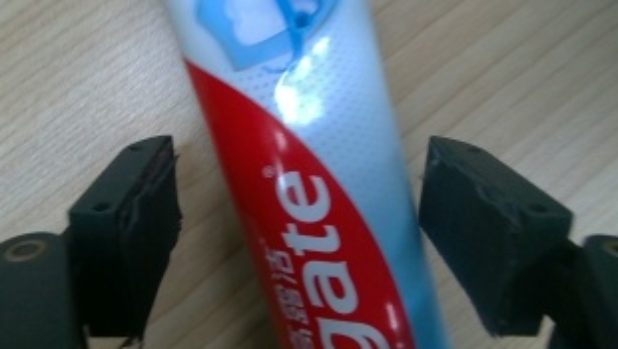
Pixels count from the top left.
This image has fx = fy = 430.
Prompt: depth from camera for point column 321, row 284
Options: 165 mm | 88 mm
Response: 88 mm

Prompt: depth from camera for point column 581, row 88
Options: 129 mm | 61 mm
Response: 129 mm

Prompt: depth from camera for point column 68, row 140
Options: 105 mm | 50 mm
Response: 105 mm

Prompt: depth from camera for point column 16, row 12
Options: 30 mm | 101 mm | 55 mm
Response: 101 mm

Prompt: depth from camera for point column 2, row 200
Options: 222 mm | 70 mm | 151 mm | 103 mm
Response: 103 mm

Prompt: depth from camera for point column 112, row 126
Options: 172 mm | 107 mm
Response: 107 mm

